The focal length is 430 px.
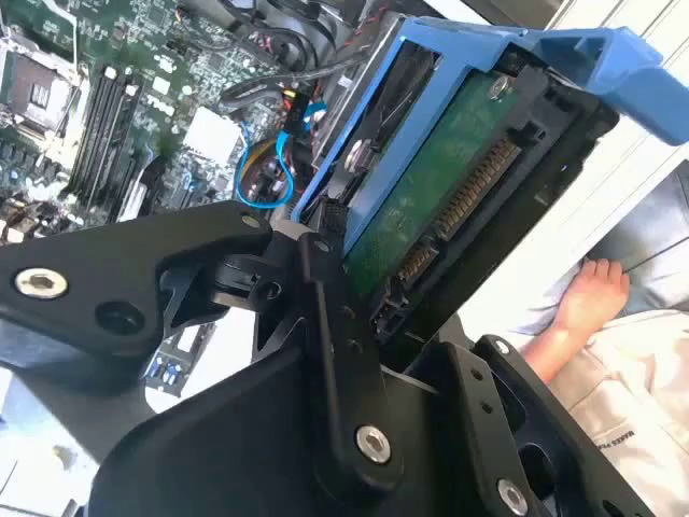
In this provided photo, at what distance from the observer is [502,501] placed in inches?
2.58

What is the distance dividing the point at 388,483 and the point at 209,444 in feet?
0.085

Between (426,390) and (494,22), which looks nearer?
(426,390)

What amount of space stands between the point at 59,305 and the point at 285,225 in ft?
0.248

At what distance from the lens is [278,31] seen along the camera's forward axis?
0.367m

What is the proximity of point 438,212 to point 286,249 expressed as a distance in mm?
40

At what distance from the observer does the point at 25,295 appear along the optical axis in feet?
0.199

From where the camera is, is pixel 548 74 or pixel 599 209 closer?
pixel 548 74

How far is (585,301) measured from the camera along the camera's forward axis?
671 millimetres

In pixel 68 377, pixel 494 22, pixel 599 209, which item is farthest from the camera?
pixel 599 209

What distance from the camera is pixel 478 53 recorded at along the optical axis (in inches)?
4.23

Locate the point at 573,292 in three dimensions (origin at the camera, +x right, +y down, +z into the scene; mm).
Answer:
(369, 55, 679)

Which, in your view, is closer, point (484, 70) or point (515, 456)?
point (515, 456)

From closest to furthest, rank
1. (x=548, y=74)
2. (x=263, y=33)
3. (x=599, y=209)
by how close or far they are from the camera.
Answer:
1. (x=548, y=74)
2. (x=263, y=33)
3. (x=599, y=209)

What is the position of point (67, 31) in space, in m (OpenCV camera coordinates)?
(-0.245, -0.200, 0.373)

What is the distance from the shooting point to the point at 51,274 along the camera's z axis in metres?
0.066

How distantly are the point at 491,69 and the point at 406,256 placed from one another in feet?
0.163

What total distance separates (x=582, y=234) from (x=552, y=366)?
0.908ft

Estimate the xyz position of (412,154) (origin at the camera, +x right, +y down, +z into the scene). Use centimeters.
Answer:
(2.0, -3.0, 12.3)

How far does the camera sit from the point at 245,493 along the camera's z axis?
56 mm

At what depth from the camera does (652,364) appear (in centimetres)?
67.0

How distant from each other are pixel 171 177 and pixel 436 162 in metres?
0.394

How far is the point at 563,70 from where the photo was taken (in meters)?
0.089
